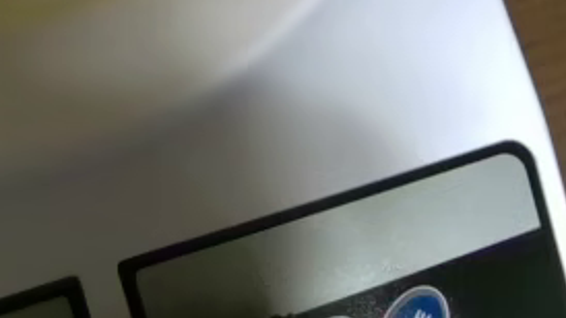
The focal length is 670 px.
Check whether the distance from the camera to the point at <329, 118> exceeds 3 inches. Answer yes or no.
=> Yes.
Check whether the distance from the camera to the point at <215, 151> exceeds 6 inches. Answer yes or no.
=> No.
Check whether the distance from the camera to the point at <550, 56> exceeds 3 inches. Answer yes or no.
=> Yes.
